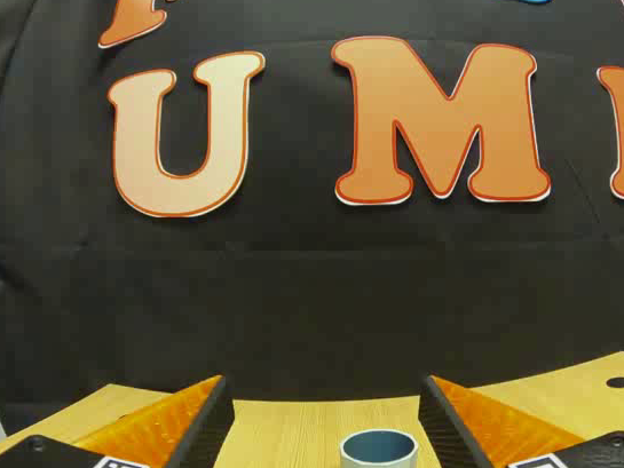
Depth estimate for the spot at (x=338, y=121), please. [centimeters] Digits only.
56
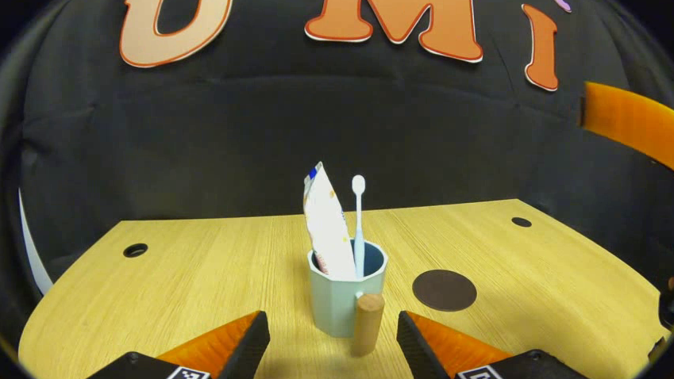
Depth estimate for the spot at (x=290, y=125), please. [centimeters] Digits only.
45
